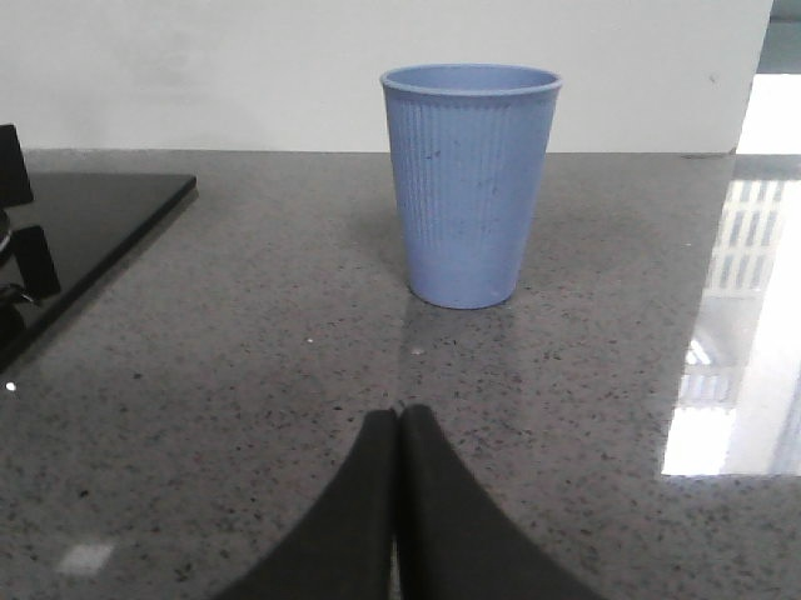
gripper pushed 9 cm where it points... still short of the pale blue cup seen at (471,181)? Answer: Yes
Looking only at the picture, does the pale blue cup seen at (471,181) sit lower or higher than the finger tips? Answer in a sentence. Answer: In the picture, the pale blue cup seen at (471,181) appears higher than the finger tips.
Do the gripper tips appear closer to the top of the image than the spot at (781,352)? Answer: No.
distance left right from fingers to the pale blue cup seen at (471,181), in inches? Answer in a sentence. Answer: The horizontal offset in the image from the tool tip to the pale blue cup seen at (471,181) is 1.1 in to the right.
